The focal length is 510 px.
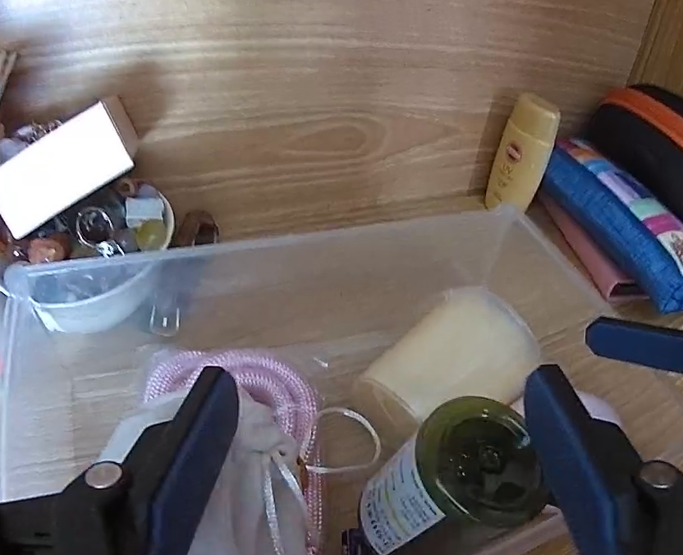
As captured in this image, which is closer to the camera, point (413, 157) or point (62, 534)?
point (62, 534)

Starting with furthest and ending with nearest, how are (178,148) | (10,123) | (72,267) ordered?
(178,148) > (10,123) > (72,267)

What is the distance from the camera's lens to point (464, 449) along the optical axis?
0.406 ft

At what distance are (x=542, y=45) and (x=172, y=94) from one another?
28.0 centimetres

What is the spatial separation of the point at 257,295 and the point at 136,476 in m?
0.169

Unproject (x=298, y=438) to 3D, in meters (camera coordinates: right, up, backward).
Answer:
(-0.019, -0.070, -0.210)

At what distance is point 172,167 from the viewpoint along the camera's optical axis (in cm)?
30.3

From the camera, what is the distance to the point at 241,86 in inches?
11.33

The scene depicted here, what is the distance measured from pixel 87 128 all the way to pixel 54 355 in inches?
4.48

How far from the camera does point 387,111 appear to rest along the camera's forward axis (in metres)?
0.340

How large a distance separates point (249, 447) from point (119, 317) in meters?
0.135

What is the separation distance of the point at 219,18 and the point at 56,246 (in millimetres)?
153

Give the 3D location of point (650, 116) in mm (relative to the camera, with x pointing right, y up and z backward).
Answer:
(242, 124, -328)

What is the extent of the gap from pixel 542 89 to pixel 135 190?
0.324 metres

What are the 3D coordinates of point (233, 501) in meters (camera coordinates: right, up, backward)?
(-0.027, -0.055, -0.113)

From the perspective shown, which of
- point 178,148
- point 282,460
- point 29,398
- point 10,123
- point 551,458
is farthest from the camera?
point 178,148

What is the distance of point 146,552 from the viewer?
0.067 meters

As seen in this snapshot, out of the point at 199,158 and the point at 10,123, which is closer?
the point at 10,123

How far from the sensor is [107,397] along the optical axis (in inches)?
9.14

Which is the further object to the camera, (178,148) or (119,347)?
(178,148)

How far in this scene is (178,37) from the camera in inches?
9.92

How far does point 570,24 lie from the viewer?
341mm

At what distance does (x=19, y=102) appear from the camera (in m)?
0.234
